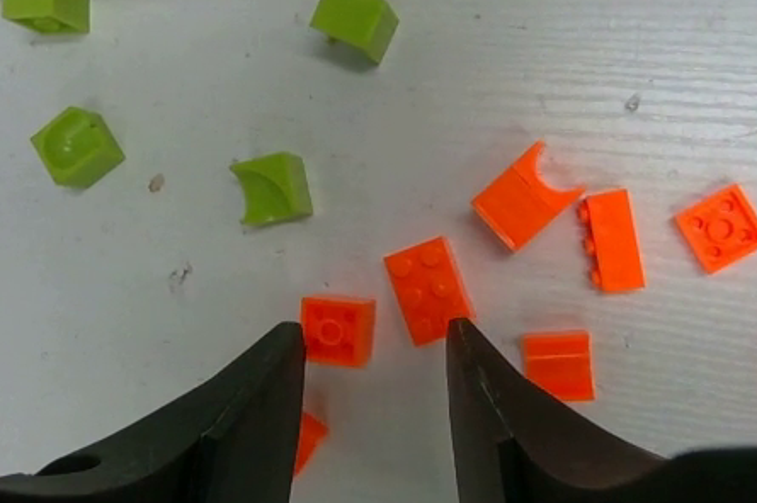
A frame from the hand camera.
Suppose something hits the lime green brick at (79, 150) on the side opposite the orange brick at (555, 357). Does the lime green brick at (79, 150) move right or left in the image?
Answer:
right
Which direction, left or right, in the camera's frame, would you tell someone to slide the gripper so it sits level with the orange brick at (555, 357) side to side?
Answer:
right
